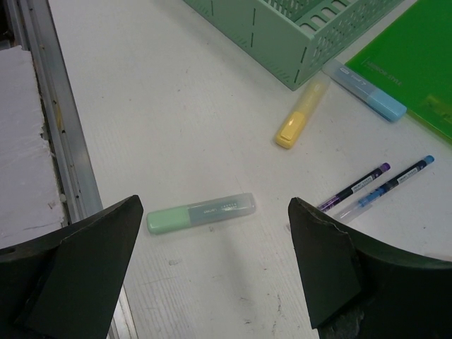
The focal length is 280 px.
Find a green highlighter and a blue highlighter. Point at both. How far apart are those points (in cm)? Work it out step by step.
Green highlighter: at (201, 212), depth ≈ 30.1 cm
Blue highlighter: at (368, 91), depth ≈ 34.8 cm
Difference in the image plane ≈ 25.3 cm
Depth difference = 34.8 − 30.1 = 4.7 cm
Distance = √(difference in the image plane² + depth difference²) = √(25.3² + 4.7²) = 25.7 cm
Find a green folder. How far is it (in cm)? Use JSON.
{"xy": [417, 63], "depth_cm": 37.3}
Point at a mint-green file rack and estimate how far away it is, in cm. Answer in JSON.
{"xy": [296, 28], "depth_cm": 29.1}
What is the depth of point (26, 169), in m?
0.332
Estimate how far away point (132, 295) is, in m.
0.284
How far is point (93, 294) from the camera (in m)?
0.097
